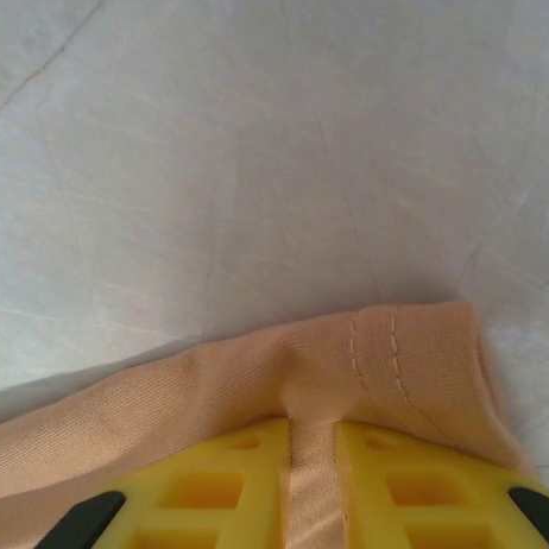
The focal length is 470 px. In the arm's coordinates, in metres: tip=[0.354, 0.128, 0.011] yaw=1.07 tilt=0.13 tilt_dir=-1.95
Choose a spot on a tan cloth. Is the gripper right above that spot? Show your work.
Tan cloth: pixel (404, 367)
Spot straight below the gripper: (313, 441)
Offset right in the picture ≈ 0.016 m
Offset up in the picture ≈ 0.025 m
Picture right, in the arm's axes = (cos(yaw), sin(yaw)) = (cos(1.07), sin(1.07)) = (0.480, 0.877)
Picture up, in the arm's axes = (-sin(yaw), cos(yaw)) = (-0.877, 0.480)
Move = offset right × picture right + offset up × picture up = 0.016 × (0.480, 0.877) + 0.025 × (-0.877, 0.480) = (-0.014, 0.026) m
New position = tip + move = (0.354, 0.128) + (-0.014, 0.026) = (0.340, 0.154) m
Distance to move = √((-0.014)² + 0.026²) = 0.030 m
Lined up (within 0.02 m)? 0.030 ≥ 0.02, so no
